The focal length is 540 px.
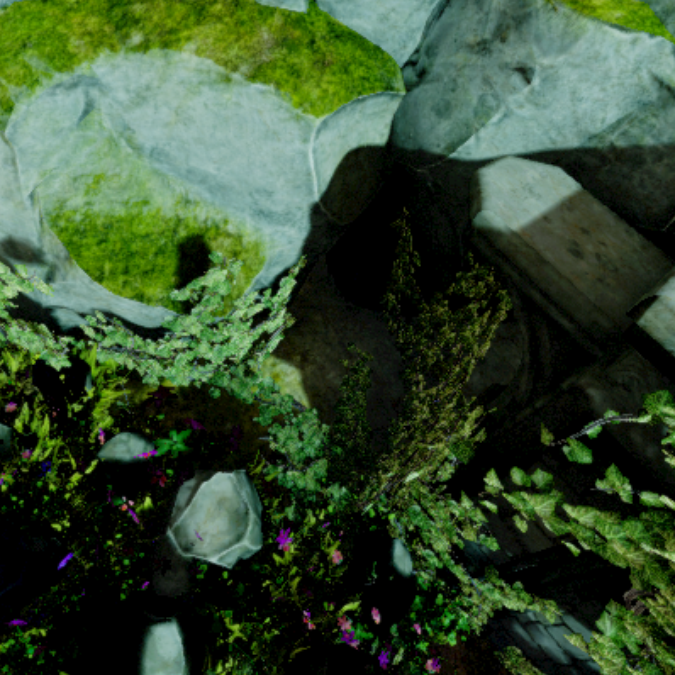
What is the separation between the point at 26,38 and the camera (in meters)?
3.40

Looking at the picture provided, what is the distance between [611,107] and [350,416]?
3614 millimetres

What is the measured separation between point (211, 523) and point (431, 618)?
6.52 feet

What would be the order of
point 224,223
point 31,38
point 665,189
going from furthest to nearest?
point 224,223 > point 665,189 > point 31,38

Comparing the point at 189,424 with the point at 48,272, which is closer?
the point at 48,272

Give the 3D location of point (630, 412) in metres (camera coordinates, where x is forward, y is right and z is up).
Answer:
(2.65, 1.35, -0.33)

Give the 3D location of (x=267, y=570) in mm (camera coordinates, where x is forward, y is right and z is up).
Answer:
(4740, -596, -1884)

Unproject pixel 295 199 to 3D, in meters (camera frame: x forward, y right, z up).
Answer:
(4.38, -0.35, 1.16)

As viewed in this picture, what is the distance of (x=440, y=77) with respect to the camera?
4.05 m

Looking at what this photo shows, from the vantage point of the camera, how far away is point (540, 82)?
362 centimetres

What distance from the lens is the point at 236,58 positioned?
357cm

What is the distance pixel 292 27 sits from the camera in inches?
147

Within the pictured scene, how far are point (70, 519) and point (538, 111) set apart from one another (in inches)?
185

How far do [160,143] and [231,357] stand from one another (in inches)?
99.1

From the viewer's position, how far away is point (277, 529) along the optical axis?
4959 mm

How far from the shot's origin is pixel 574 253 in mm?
2996

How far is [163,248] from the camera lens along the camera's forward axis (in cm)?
437

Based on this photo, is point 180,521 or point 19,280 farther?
point 180,521

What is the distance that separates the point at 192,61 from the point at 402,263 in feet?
10.9

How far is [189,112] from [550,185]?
254cm

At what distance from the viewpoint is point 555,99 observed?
3.74 meters

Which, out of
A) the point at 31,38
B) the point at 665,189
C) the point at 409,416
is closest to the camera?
the point at 31,38

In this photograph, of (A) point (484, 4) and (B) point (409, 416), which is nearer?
(A) point (484, 4)
